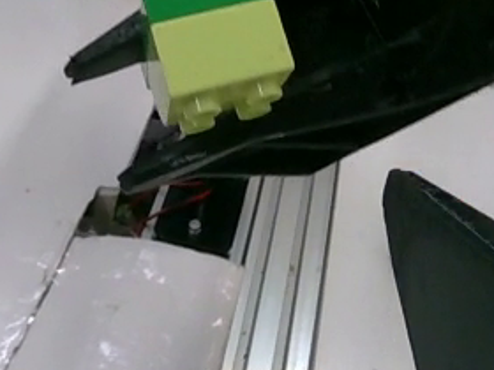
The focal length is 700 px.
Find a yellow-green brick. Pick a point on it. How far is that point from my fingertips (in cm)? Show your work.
Where the fingertips would meet: pixel (183, 184), depth ≈ 14.9 cm
Yellow-green brick: pixel (217, 60), depth ≈ 16.7 cm
Forward = object depth − fingertip depth = 16.7 − 14.9 = 1.8 cm
Right of the fingertips ≈ 0.7 cm
Down from the fingertips ≈ -2.7 cm
Straight-line distance = √(forward² + right² + down²) = √(1.8² + 0.7² + (-2.7)²) = 3.3 cm
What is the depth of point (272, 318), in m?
0.552
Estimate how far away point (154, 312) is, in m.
0.537
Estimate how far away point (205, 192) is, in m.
0.636
